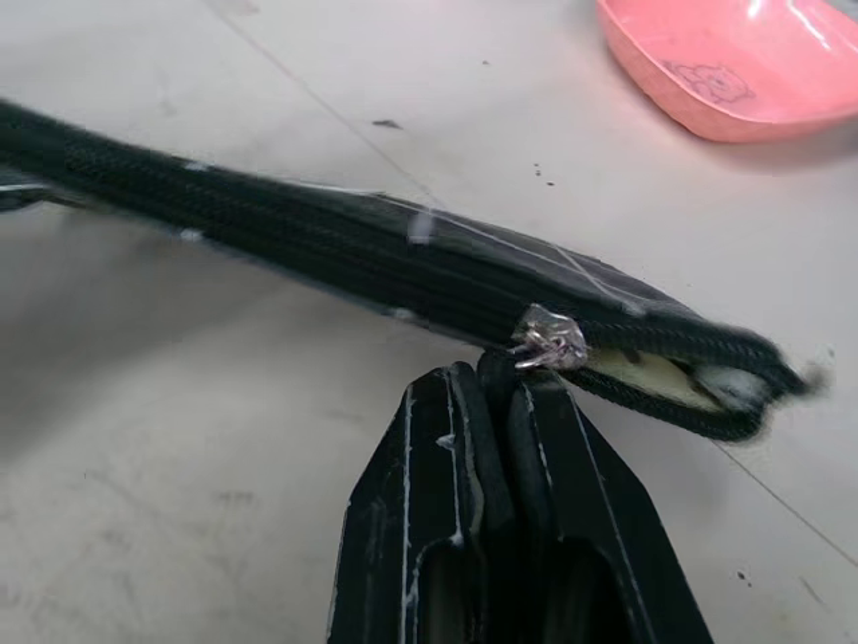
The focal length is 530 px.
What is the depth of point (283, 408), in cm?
15.7
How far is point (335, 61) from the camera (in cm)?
26.2
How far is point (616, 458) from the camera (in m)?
0.067
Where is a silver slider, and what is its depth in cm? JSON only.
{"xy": [548, 340], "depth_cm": 8.4}
